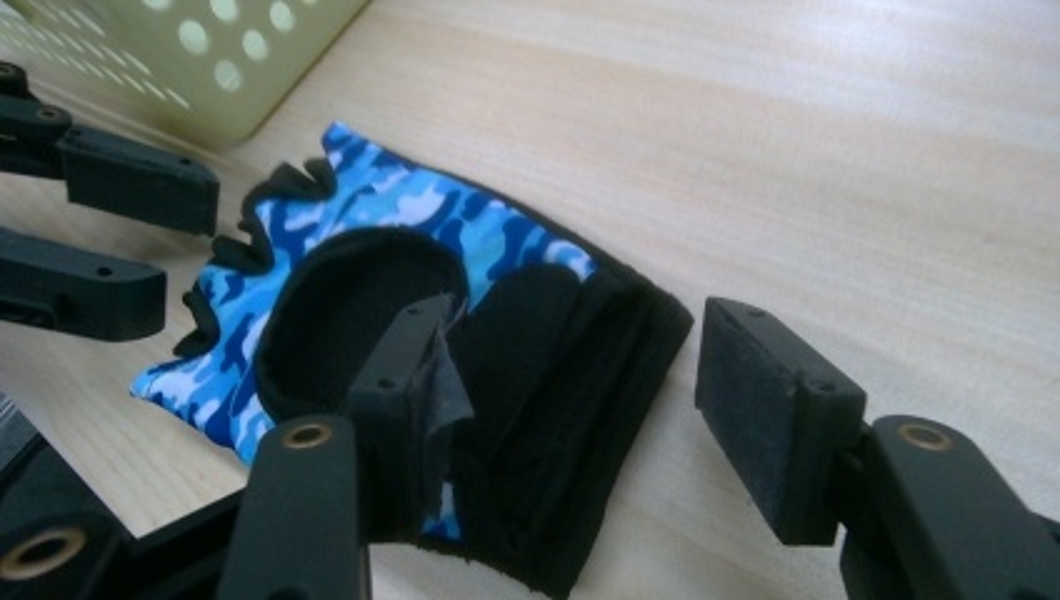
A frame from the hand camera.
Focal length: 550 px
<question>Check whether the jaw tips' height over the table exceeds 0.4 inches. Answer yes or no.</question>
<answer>Yes.</answer>
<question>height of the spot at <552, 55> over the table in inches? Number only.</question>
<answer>0.0</answer>
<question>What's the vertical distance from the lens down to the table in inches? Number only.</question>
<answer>4.9</answer>
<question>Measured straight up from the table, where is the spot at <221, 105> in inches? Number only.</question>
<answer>0.7</answer>
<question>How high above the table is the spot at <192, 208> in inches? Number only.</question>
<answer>0.7</answer>
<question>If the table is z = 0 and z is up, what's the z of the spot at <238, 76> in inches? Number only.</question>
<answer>0.8</answer>
